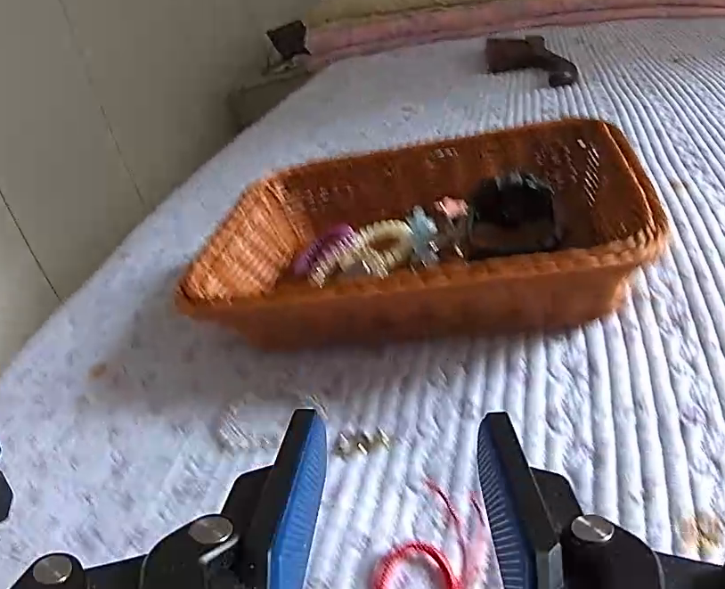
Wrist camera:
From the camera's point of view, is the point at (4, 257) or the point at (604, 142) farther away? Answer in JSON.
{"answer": "point at (4, 257)"}
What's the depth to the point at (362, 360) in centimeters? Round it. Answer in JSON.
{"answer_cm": 33}
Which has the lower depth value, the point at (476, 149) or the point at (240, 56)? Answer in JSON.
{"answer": "point at (476, 149)"}
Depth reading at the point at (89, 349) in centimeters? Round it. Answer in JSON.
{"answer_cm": 44}
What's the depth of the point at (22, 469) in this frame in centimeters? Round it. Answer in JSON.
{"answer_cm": 33}
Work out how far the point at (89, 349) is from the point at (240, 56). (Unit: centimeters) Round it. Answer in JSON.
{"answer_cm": 179}
